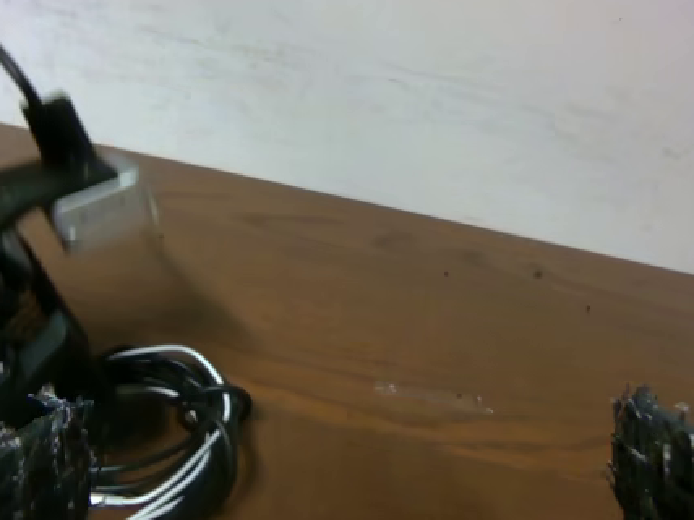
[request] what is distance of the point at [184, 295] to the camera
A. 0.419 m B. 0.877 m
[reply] A.
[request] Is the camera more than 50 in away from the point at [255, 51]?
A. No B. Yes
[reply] A.
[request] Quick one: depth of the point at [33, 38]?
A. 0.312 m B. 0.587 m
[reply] B.
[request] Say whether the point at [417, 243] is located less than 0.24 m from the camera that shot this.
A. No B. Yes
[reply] A.
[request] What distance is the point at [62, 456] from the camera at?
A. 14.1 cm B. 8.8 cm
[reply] B.
